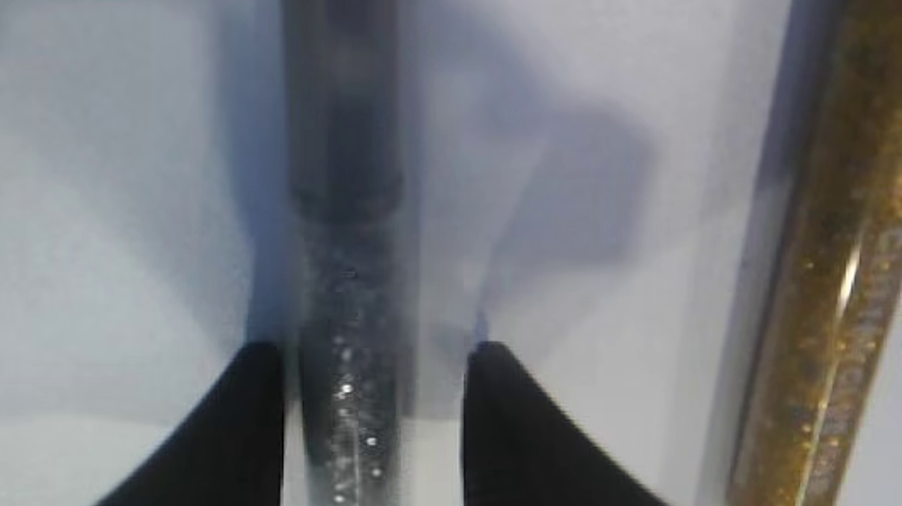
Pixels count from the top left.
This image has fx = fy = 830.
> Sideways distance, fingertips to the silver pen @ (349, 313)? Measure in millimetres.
3 mm to the left
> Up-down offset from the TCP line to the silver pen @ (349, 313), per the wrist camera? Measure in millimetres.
21 mm up
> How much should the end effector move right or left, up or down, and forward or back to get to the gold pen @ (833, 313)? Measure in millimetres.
60 mm to the right, 17 mm up, 3 mm back
